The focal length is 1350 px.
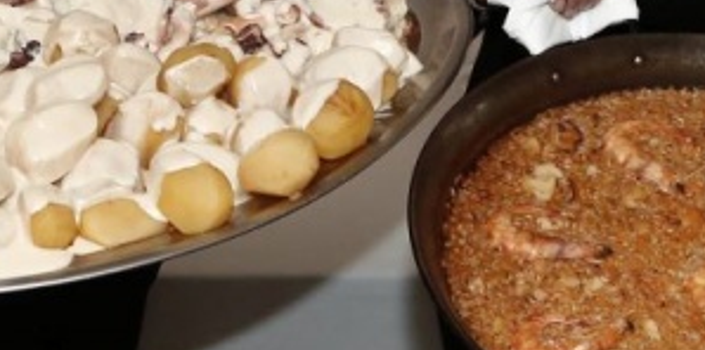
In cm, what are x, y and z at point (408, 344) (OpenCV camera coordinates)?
(8, 25, 198)

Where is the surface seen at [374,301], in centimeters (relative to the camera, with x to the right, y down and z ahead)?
(3, 18, 192)

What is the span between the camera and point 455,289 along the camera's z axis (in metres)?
1.28

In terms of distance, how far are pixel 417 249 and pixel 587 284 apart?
197 millimetres

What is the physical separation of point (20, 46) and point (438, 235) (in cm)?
46

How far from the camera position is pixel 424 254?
120 cm

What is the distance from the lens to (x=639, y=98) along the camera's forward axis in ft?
4.87

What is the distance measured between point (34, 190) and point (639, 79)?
0.67m

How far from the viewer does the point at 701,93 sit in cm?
148

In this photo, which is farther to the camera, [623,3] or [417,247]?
[623,3]

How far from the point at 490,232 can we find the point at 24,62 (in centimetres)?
49

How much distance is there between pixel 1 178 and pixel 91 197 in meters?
0.08

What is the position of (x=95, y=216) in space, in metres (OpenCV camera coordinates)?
(-0.22, 0.04, 1.19)

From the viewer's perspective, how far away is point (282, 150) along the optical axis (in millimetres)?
1216

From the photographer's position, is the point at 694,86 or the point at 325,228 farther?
the point at 325,228

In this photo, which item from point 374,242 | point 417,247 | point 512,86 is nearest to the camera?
point 417,247

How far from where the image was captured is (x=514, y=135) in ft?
4.70

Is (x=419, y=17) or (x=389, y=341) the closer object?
(x=419, y=17)

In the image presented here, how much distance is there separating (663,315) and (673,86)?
0.34m

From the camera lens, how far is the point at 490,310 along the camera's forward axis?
4.12 ft

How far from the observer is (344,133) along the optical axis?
1260 mm

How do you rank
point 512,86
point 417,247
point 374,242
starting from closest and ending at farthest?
point 417,247 < point 512,86 < point 374,242

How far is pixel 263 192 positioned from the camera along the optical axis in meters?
1.23
